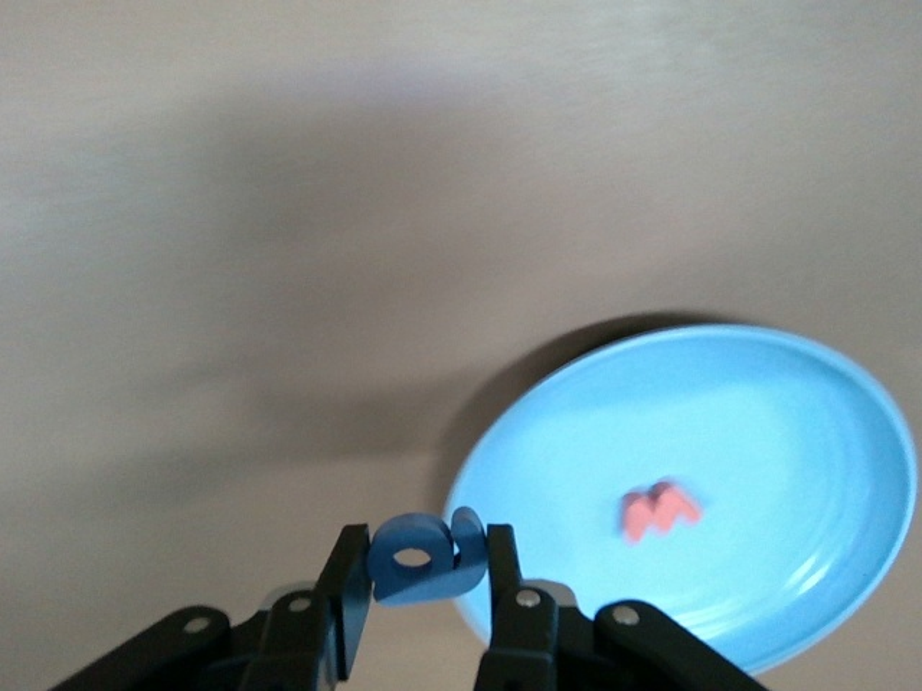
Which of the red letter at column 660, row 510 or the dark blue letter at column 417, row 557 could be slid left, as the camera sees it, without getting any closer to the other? the dark blue letter
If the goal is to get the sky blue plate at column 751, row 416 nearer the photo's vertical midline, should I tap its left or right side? right
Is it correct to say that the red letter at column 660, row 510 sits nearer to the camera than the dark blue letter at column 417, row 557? no
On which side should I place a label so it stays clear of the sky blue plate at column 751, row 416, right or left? left
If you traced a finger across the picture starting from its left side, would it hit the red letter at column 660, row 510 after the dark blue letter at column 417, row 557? yes
